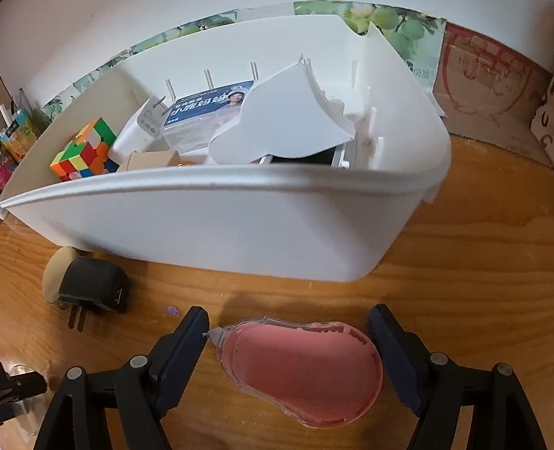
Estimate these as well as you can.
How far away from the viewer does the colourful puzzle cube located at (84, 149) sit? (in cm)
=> Maybe 16.9 centimeters.
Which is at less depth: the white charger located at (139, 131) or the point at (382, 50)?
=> That would be the point at (382, 50).
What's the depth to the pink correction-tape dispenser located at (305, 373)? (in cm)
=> Estimated at 8.6 centimeters.
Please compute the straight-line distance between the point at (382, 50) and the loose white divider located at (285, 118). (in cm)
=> My estimate is 8.2 centimeters.
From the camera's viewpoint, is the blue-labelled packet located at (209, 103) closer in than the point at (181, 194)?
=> no
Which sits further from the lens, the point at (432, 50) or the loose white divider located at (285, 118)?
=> Farther: the point at (432, 50)
